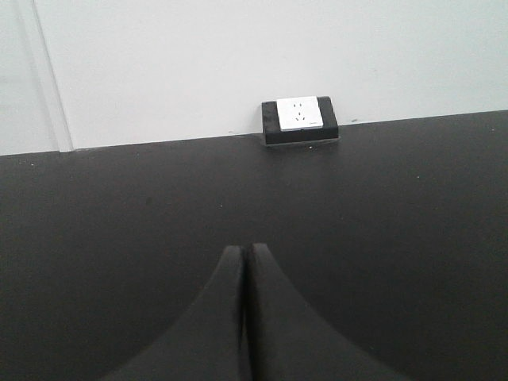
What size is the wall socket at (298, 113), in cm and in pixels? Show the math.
Real size ≈ 8.4 cm
Edge pixels: (279, 115), (320, 111)
Apparent size = √((320 − 279)² + (115 − 111)²) = 41 px
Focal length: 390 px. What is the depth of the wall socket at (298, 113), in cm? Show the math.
Depth = focal length × real size / apparent size = 390 × 8.4 / 41 = 79.9 cm
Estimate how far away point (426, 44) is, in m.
0.81
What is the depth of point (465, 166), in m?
0.60
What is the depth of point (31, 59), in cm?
78.4
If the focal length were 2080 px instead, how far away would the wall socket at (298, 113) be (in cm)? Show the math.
Depth = focal length × real size / apparent size = 2080 × 8.4 / 41 = 426.1 cm
